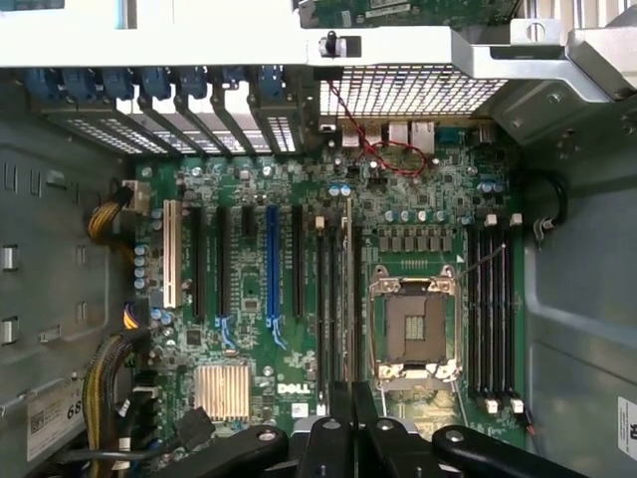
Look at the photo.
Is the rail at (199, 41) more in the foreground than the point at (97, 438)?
Yes.

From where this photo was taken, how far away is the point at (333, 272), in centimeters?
32.3 centimeters.

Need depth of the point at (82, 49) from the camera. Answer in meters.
0.174 meters.

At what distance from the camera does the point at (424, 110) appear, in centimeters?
27.6 centimeters.

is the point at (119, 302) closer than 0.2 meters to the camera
No.

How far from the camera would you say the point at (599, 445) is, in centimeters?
23.7 centimeters.

